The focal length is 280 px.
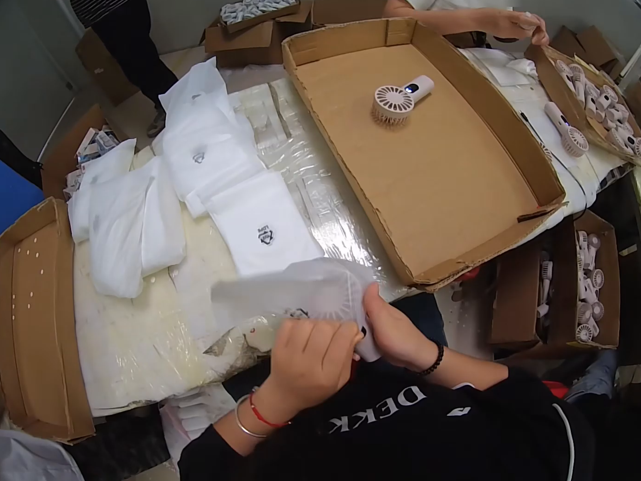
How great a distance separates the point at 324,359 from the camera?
0.233 metres

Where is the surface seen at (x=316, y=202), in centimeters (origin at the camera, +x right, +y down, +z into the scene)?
(-0.5, -5.2, 38.8)

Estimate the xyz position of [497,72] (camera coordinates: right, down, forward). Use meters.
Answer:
(0.404, -0.389, 0.470)

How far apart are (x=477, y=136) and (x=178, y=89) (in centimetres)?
54.7

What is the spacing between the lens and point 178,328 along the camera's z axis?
0.351m

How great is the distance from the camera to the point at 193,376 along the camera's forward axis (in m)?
0.335

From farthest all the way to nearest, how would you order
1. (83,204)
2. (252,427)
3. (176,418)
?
(176,418) > (83,204) > (252,427)

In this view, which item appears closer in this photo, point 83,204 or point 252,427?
point 252,427

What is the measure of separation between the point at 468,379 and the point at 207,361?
13.19 inches

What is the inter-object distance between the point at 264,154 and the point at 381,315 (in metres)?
0.295

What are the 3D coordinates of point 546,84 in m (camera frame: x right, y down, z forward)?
(0.538, -0.377, 0.436)

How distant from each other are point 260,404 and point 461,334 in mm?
991

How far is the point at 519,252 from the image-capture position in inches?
30.76

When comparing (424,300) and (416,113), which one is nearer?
(416,113)

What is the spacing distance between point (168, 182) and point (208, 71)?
0.227m

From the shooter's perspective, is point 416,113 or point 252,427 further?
point 416,113

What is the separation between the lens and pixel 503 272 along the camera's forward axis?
0.852 meters

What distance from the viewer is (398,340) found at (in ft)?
0.880

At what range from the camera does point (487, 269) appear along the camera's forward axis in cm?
107.6

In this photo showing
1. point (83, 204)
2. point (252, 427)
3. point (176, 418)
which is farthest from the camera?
point (176, 418)

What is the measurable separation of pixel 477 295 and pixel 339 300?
1030mm

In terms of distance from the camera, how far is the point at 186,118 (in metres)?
0.413

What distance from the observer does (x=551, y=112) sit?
0.423m
